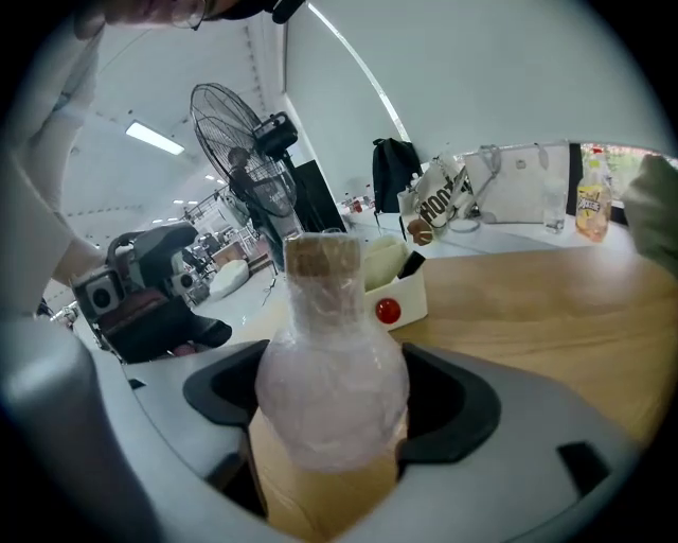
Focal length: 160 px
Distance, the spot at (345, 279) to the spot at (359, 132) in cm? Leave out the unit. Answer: 157.8
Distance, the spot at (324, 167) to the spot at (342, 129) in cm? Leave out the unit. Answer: 92.9
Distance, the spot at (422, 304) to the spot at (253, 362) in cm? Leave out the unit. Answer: 20.7
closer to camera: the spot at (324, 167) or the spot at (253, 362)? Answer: spot at (253, 362)
